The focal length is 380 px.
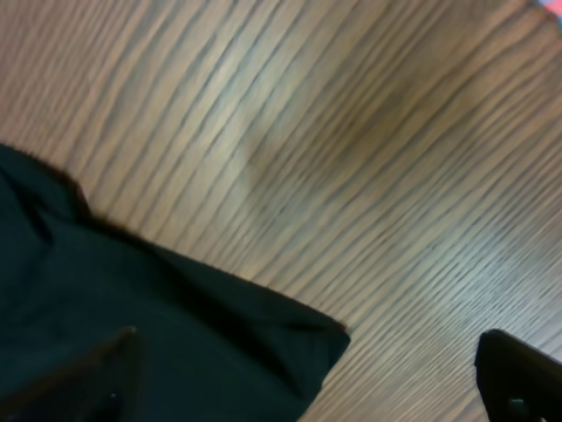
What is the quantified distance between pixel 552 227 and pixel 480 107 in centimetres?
8.0

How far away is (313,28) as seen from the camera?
181mm

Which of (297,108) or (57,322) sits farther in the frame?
(57,322)

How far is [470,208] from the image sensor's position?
0.200 m

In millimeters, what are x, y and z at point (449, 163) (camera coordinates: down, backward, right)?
(-25, -193, 89)

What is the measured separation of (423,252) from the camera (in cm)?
21.1

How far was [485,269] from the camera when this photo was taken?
0.687 ft

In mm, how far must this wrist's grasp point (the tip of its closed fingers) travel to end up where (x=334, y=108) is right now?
132

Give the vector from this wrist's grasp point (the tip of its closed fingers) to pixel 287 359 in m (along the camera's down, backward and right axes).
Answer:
(0.056, -0.138, -0.003)

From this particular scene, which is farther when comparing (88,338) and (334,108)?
(88,338)

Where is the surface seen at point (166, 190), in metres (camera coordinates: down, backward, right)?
(-0.011, -0.217, -0.063)

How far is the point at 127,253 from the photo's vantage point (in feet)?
0.729

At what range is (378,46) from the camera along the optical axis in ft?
0.591

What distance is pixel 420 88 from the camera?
0.184 metres

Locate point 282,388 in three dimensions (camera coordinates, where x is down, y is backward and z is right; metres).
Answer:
(0.113, -0.242, 0.002)

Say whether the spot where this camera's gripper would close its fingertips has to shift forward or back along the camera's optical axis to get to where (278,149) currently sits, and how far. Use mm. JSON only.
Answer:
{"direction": "forward", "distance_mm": 108}

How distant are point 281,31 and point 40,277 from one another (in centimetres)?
19.6

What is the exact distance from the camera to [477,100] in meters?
0.182

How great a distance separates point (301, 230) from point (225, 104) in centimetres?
7.9

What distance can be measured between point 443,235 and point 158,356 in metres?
0.193

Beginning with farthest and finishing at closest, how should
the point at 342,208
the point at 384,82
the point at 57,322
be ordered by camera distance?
1. the point at 57,322
2. the point at 342,208
3. the point at 384,82

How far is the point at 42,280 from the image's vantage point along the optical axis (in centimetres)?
23.5

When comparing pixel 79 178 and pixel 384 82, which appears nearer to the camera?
pixel 384 82

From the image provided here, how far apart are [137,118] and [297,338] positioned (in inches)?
6.04

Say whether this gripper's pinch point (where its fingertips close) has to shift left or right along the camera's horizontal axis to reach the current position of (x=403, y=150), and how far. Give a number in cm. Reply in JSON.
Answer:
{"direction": "right", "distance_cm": 5.7}

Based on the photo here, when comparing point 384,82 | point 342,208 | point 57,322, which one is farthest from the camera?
point 57,322

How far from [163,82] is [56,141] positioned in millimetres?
70
